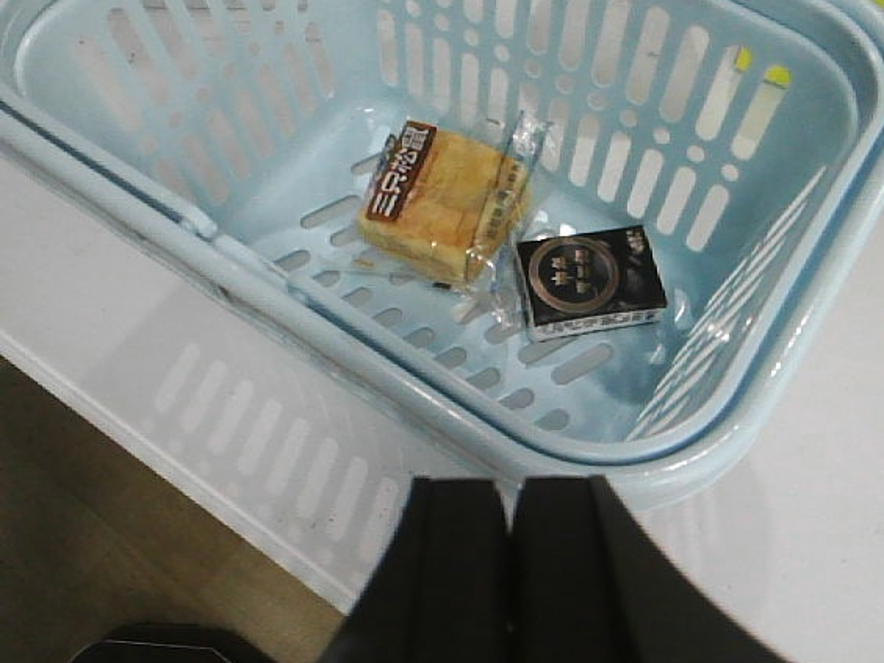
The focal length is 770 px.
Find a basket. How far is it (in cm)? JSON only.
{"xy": [736, 111], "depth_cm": 34.5}
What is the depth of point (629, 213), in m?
0.435
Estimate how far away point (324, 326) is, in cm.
23.1
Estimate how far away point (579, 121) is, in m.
0.406
